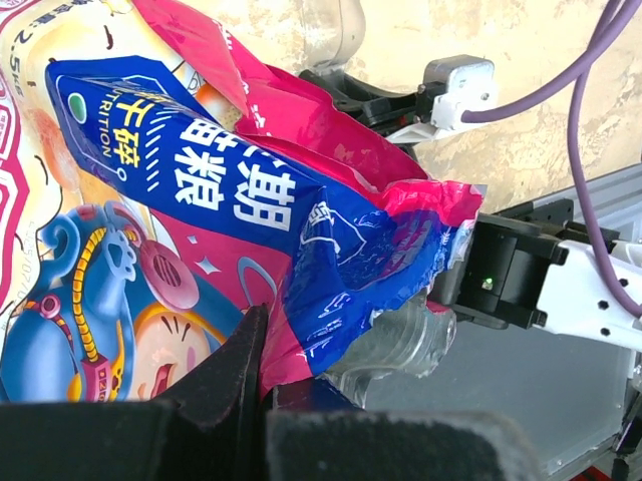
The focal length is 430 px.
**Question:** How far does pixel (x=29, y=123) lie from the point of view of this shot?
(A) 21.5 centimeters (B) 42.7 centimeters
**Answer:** A

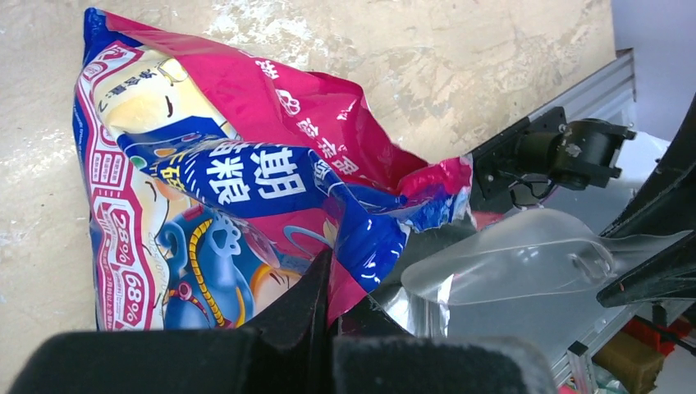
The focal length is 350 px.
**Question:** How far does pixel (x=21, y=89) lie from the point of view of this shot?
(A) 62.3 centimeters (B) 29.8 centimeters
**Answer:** B

